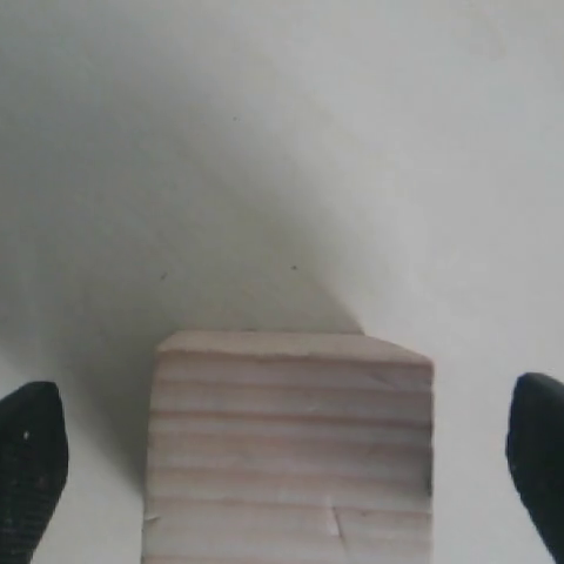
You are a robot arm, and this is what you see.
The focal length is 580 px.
Right now, the grained pale cube located at (290,457) is 2.0 centimetres from the gripper tips.
